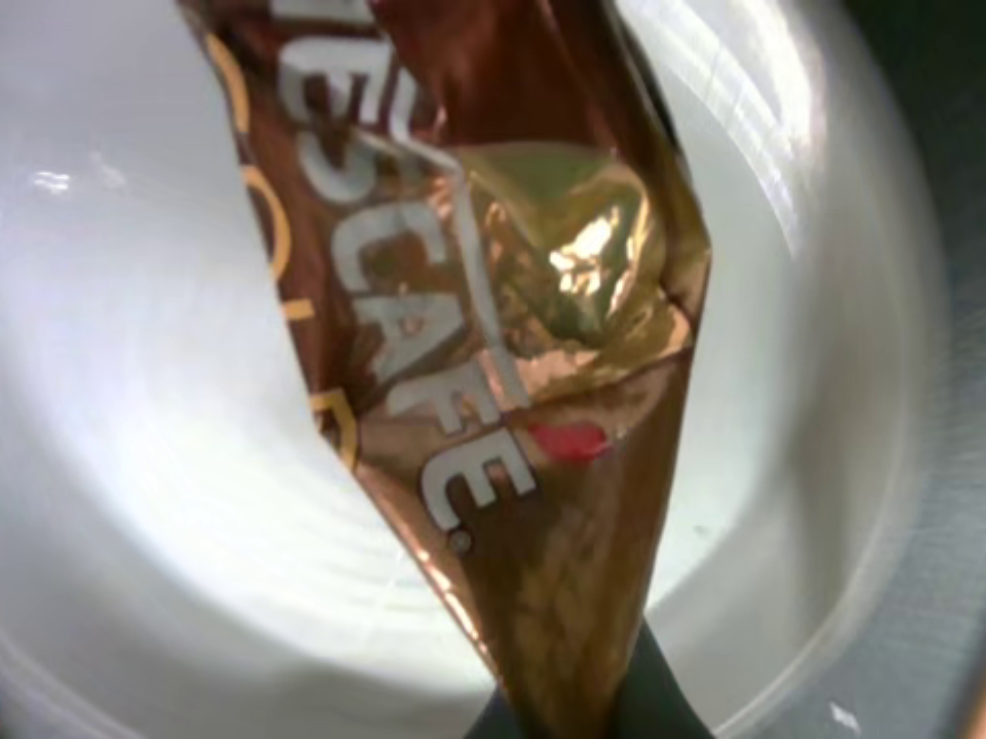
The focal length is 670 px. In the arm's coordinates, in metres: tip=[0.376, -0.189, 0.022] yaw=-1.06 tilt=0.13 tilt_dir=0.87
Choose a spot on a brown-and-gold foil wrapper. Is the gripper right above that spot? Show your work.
Brown-and-gold foil wrapper: at (463, 167)
Where the gripper would land: (598, 486)
Gap right in the image: about -0.020 m
Gap up in the image: about 0.059 m
Image right, in the arm's axes = (cos(yaw), sin(yaw)) = (cos(-1.06), sin(-1.06)) = (0.489, -0.872)
Image up, in the arm's axes = (-sin(yaw), cos(yaw)) = (0.872, 0.489)
Move = gap right * image right + gap up * image up = -0.020 * (0.489, -0.872) + 0.059 * (0.872, 0.489) = (0.042, 0.046) m
Goal = tip + move = (0.376, -0.189) + (0.042, 0.046) = (0.418, -0.143) m
Length of the move = sqrt(0.042^2 + 0.046^2) = 0.062 m
Lined up (within 0.02 m)? 0.062 >= 0.02, so no
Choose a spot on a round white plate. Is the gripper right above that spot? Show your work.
Round white plate: at (185, 596)
Where the gripper would land: (598, 486)
Gap right in the image: about -0.088 m
Gap up in the image: about -0.030 m
Image right, in the arm's axes = (cos(yaw), sin(yaw)) = (cos(-1.06), sin(-1.06)) = (0.489, -0.872)
Image up, in the arm's axes = (-sin(yaw), cos(yaw)) = (0.872, 0.489)
Move = gap right * image right + gap up * image up = -0.088 * (0.489, -0.872) + (-0.030) * (0.872, 0.489) = (-0.069, 0.062) m
Goal = tip + move = (0.376, -0.189) + (-0.069, 0.062) = (0.307, -0.127) m
Length of the move = sqrt((-0.069)^2 + 0.062^2) = 0.093 m
Lined up (within 0.02 m)? 0.093 >= 0.02, so no
